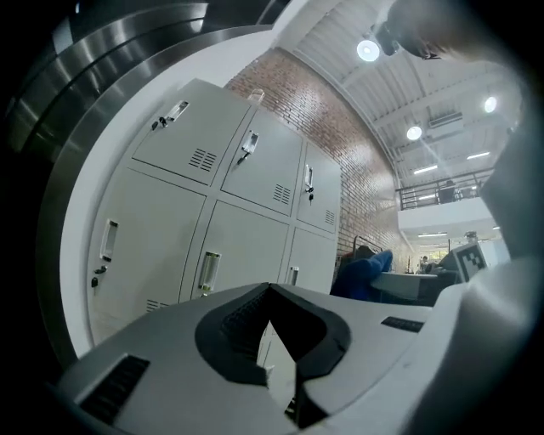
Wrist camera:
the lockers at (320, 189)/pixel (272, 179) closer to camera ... Pixel (272, 179).
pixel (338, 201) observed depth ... 64.7cm.
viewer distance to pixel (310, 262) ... 49.1cm.
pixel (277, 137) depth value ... 49.1cm.
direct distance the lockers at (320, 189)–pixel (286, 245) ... 32.4cm.
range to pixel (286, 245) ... 44.3cm.
